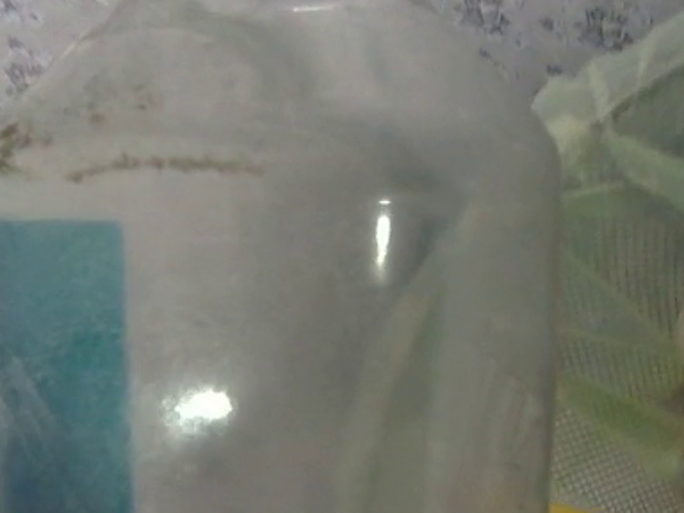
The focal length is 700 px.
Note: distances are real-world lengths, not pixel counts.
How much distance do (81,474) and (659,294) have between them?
0.820 ft

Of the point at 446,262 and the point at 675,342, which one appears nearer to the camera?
the point at 446,262

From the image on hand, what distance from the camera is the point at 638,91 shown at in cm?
20.6

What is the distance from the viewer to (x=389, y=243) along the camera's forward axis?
0.052 meters

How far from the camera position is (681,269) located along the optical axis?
25.2 centimetres

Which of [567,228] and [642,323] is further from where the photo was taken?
[642,323]

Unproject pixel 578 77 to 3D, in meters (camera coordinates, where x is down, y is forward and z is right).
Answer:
(-0.055, 0.221, 0.071)

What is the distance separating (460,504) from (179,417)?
24 mm

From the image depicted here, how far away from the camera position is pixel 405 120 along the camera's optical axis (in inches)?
2.17

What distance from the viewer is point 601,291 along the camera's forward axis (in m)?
0.255

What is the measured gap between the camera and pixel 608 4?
50.2 centimetres

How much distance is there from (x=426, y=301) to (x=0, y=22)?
1.932 ft

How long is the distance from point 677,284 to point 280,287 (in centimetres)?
24.1

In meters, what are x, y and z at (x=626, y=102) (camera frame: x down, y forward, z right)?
(-0.044, 0.209, 0.080)

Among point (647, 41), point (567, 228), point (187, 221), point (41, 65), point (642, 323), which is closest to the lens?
point (187, 221)

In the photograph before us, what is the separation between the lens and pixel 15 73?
536 mm

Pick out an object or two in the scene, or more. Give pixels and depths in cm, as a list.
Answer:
- bottle [269,309]: 4.8 cm

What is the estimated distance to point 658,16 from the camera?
502mm
